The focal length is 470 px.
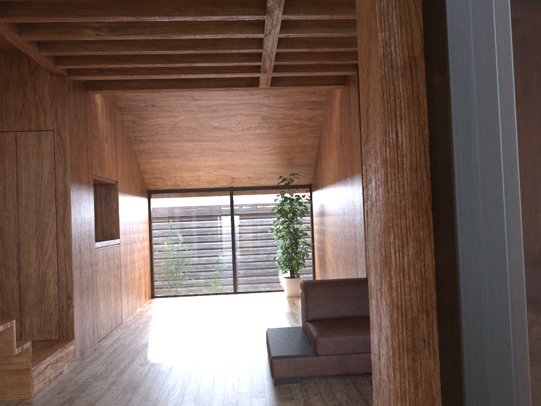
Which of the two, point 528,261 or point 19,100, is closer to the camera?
point 528,261

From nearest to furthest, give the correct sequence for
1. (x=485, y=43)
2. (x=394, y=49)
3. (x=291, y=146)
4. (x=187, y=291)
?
(x=485, y=43) → (x=394, y=49) → (x=291, y=146) → (x=187, y=291)

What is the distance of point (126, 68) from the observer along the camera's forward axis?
3.85m

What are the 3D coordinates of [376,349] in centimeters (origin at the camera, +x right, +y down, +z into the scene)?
(13, 19, 61)

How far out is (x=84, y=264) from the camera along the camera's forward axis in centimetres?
401

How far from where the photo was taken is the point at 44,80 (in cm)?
378

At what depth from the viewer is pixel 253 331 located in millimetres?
4476

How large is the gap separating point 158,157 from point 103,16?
3496mm

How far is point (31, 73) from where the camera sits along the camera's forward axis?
377 centimetres

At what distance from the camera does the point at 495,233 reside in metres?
0.47

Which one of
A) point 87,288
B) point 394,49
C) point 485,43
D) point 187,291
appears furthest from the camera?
point 187,291

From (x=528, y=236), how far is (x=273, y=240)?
651cm

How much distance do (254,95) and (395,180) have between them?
196 inches

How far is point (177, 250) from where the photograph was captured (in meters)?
6.79

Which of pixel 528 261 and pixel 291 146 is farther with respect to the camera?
pixel 291 146

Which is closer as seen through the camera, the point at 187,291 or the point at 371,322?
the point at 371,322

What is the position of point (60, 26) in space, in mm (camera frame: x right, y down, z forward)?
(-1401, -1155, 3015)

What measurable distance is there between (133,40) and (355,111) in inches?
74.3

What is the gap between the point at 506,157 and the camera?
1.45 feet

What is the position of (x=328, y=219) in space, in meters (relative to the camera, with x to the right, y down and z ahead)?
(0.60, 0.16, 5.62)

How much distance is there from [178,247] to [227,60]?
3.75m

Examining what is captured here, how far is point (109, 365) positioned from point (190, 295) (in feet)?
10.4

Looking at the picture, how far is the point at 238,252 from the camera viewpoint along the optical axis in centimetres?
685
